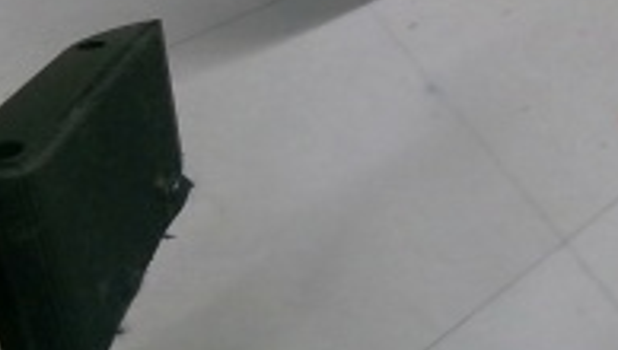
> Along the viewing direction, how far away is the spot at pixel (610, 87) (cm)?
17.8 centimeters
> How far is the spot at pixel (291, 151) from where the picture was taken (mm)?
164 millimeters
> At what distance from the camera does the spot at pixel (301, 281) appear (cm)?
15.0 centimeters
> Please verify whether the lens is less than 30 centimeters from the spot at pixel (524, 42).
yes
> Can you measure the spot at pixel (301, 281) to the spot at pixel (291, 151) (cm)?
3.1 centimeters
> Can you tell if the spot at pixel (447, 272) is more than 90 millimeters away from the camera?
yes
